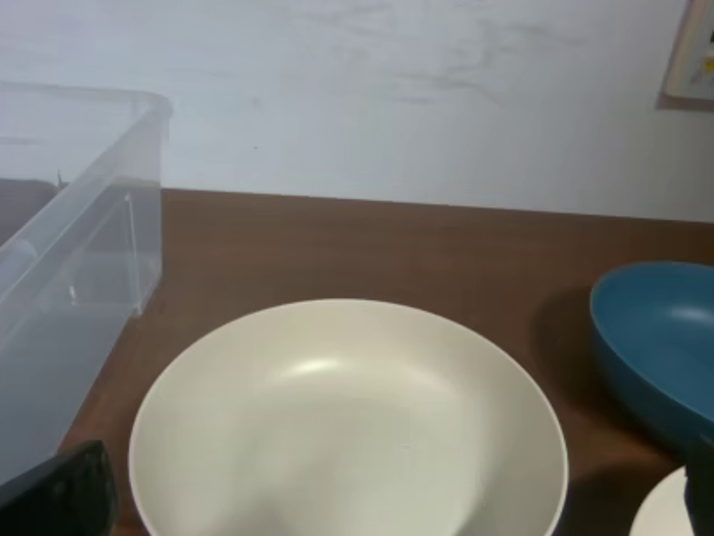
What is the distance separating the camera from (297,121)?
586 mm

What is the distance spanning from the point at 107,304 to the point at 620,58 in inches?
20.41

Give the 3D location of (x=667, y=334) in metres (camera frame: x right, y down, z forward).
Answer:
(0.243, 0.052, 0.427)

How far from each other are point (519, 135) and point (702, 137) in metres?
0.203

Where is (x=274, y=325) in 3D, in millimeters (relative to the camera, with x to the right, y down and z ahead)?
(-48, 34, 340)

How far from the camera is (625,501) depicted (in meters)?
0.296

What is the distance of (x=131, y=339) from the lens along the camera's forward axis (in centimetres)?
39.3

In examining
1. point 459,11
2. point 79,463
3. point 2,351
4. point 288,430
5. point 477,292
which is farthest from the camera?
point 459,11

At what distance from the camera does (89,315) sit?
0.318 m

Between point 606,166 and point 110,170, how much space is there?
51.1 cm

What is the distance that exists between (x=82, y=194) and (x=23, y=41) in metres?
0.379

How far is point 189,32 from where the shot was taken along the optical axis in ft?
1.789

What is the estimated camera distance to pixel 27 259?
8.87 inches

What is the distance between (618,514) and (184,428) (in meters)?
0.227

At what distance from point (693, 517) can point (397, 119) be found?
535 millimetres

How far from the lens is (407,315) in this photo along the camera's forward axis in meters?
0.349

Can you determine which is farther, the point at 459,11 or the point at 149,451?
the point at 459,11

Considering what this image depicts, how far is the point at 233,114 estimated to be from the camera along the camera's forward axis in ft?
1.913

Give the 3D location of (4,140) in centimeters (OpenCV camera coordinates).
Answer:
(-25.5, -9.3, 42.2)

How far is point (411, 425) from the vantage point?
0.331 metres

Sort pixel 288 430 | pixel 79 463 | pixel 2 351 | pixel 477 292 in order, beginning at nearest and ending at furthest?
pixel 79 463 → pixel 2 351 → pixel 288 430 → pixel 477 292

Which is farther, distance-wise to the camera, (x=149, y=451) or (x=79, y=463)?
(x=149, y=451)

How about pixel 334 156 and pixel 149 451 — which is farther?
pixel 334 156
